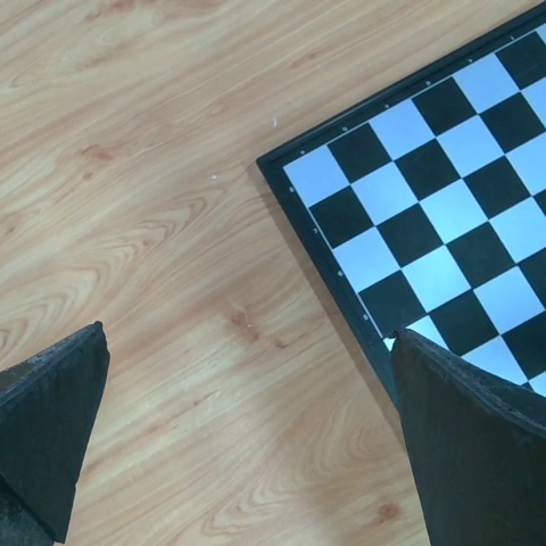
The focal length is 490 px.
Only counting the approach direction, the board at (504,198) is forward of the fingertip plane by 18.2 centimetres.
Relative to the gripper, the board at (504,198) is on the right.
